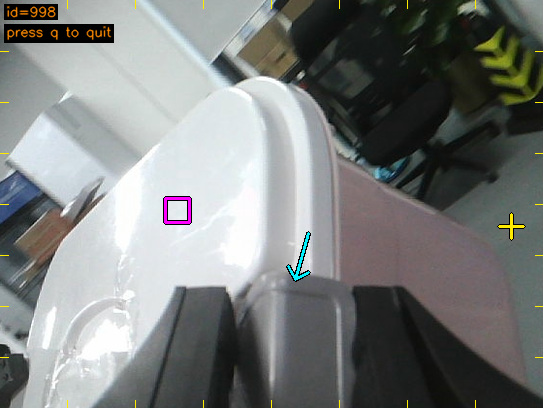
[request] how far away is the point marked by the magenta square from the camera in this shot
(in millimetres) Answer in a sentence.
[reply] In camera coordinates, the point marked by the magenta square has a depth of 201 millimetres.
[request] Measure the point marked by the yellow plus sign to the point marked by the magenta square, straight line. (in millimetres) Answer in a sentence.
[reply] In the real scene, the point marked by the yellow plus sign and the point marked by the magenta square are separated by 1783 millimetres, point to point.
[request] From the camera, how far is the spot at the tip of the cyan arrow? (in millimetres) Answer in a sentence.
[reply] The spot at the tip of the cyan arrow appears at a camera distance of 105 millimetres.
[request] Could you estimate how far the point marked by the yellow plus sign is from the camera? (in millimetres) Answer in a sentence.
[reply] The image puts the point marked by the yellow plus sign at a depth of 1738 millimetres.
